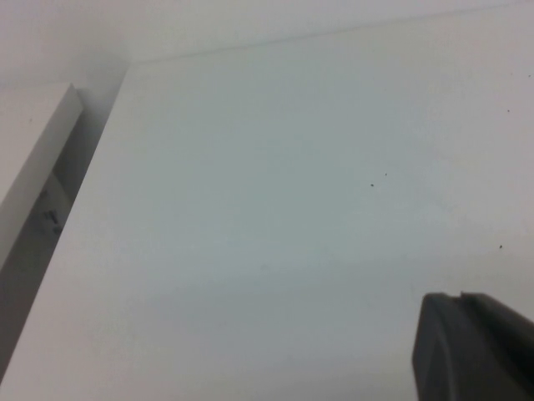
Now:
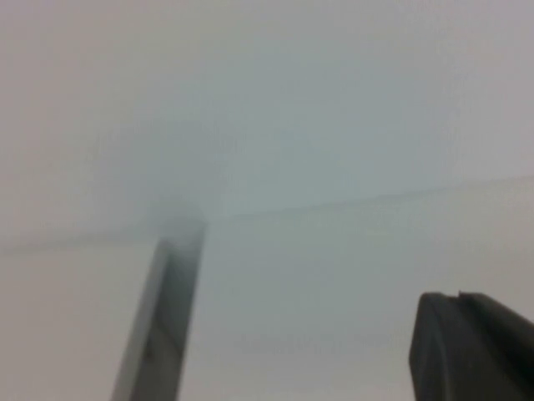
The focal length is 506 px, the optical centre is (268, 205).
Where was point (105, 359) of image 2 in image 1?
out of view
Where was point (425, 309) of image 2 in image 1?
on the gripper
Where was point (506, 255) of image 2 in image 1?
[415, 83]
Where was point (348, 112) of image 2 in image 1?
out of view
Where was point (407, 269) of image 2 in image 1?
[312, 102]
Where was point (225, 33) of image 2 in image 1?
out of view
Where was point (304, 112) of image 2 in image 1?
out of view
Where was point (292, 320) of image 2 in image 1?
[182, 153]
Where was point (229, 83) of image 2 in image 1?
out of view
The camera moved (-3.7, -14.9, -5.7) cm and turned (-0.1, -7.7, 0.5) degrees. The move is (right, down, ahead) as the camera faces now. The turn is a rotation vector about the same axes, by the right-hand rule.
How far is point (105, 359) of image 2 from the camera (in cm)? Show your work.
Same point in image 1: out of view, so can't triangulate
Depth: about 49.2 cm
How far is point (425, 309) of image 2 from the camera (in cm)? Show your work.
Same point in image 1: it moves with the camera, so can't triangulate
Depth: about 11.0 cm
